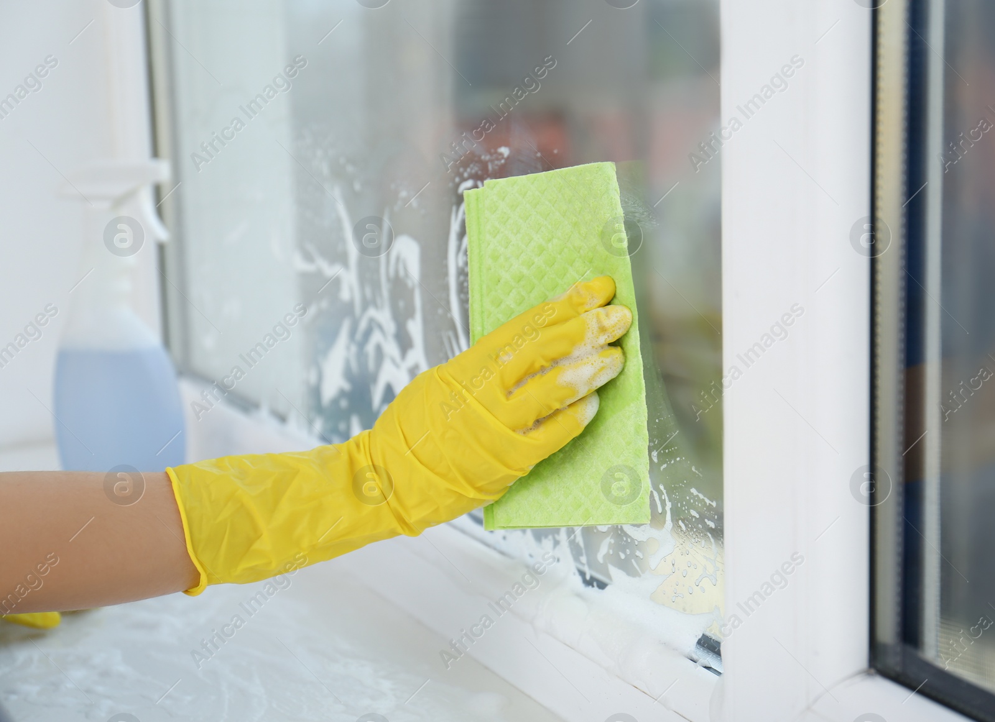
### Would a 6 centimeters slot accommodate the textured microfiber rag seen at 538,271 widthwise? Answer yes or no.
no

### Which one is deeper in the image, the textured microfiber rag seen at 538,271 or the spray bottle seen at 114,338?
the spray bottle

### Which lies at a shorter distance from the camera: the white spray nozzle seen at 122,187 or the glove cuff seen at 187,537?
the glove cuff

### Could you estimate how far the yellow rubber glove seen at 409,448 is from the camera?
63.5 centimeters

